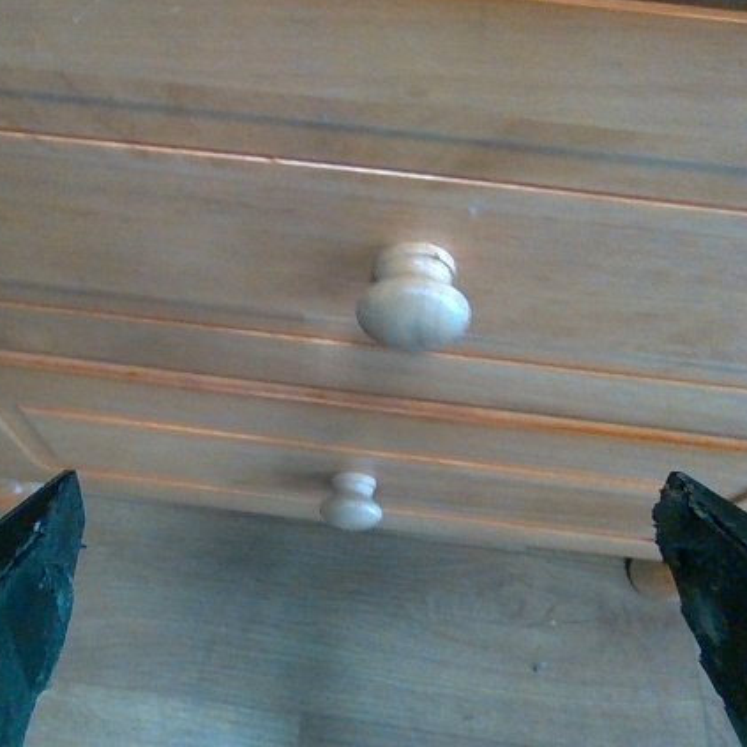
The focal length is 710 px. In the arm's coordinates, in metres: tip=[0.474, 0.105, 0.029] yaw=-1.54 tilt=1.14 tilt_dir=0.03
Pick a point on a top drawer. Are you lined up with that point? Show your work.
Top drawer: at (159, 225)
Where the gripper would land if lowered straight down: (313, 742)
Gap right in the picture ≈ -0.041 m
Gap up in the picture ≈ 0.075 m
Picture right, in the arm's axes = (cos(yaw), sin(yaw)) = (cos(-1.54), sin(-1.54)) = (0.031, -1.000)
Picture up, in the arm's axes = (-sin(yaw), cos(yaw)) = (1.000, 0.031)
Move = gap right × picture right + gap up × picture up = -0.041 × (0.031, -1.000) + 0.075 × (1.000, 0.031) = (0.074, 0.043) m
New position = tip + move = (0.474, 0.105) + (0.074, 0.043) = (0.548, 0.148) m
Distance to move = √(0.074² + 0.043²) = 0.086 m
Lined up (within 0.02 m)? 0.086 ≥ 0.02, so no
